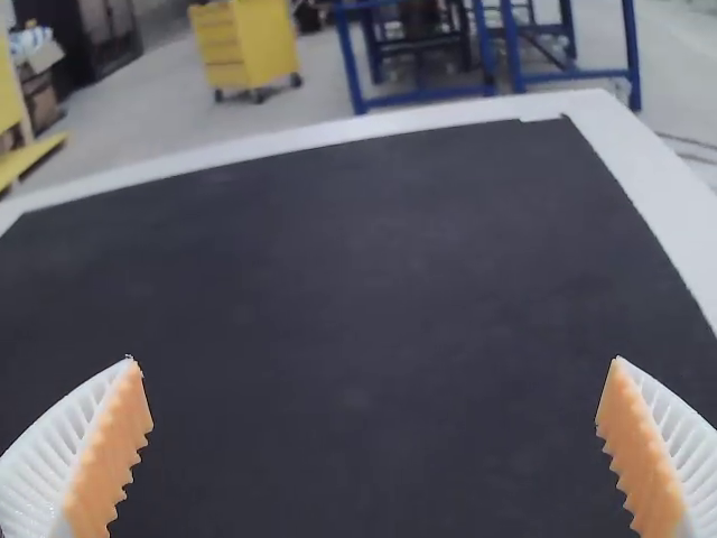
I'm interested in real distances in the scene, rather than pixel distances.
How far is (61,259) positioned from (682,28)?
201.31 inches

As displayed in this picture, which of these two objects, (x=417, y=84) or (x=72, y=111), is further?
(x=72, y=111)

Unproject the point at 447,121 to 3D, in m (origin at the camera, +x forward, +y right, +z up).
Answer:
(1.003, 0.135, 0.270)

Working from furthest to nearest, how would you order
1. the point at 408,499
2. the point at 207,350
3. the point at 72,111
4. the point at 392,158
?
1. the point at 72,111
2. the point at 392,158
3. the point at 207,350
4. the point at 408,499

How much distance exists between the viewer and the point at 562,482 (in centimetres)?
35.1

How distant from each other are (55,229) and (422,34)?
3083 mm

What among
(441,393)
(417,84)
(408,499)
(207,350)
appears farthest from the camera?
(417,84)

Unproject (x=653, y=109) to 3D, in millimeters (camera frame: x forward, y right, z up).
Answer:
(2861, 1540, 931)

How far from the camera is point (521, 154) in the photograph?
82.2 centimetres

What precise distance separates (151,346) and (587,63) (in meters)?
3.564

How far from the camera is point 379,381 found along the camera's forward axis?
472 mm

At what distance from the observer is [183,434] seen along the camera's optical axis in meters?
0.454

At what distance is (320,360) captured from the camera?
0.509m

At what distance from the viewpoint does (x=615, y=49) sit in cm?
366.3

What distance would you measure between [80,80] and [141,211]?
18.481 ft

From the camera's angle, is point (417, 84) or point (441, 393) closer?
point (441, 393)

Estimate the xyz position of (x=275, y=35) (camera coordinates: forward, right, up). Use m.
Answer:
(3.704, -0.600, 1.613)

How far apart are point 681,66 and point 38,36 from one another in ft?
17.773

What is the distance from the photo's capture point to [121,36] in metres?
5.552

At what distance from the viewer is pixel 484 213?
0.684m

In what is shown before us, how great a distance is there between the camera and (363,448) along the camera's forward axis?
414 millimetres

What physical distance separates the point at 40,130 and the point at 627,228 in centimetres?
537.7

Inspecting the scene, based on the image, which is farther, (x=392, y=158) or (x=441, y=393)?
(x=392, y=158)
